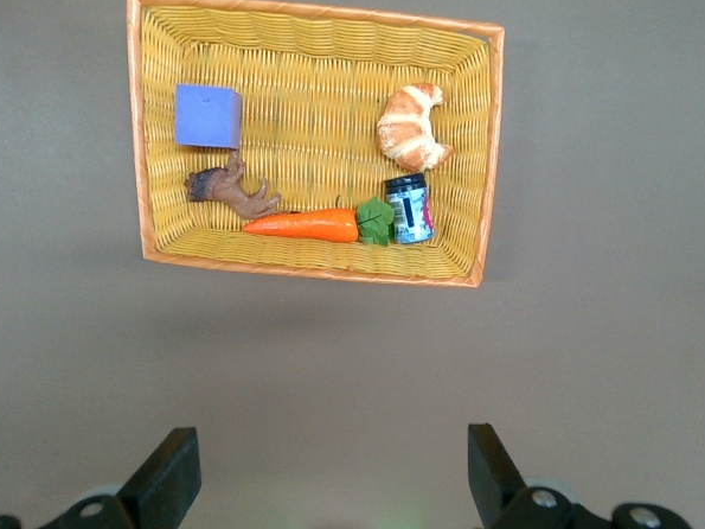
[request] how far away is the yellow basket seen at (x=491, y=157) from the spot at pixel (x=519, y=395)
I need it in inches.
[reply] 12.9
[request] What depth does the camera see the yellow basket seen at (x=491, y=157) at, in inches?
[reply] 19.6
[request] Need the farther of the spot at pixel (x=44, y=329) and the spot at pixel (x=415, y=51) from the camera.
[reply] spot at pixel (x=44, y=329)
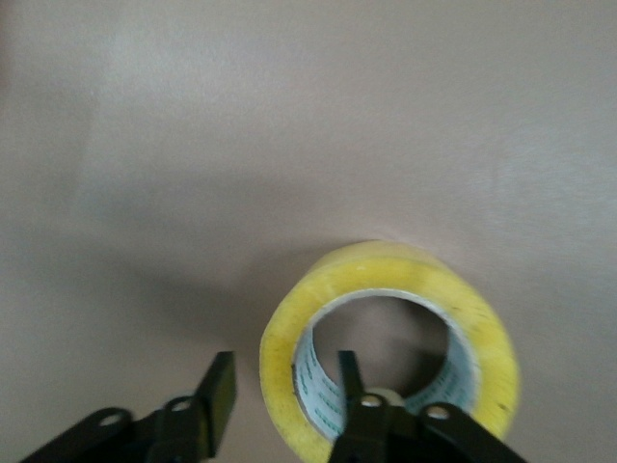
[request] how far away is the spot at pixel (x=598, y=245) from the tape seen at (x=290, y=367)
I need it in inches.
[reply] 6.4
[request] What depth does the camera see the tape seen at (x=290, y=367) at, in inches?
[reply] 6.5
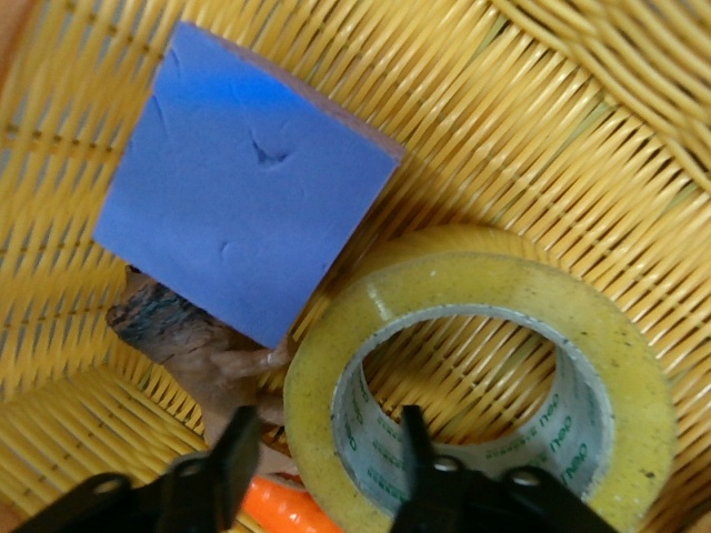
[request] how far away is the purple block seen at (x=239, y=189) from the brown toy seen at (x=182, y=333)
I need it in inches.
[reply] 3.0
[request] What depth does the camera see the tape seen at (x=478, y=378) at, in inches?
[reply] 6.6
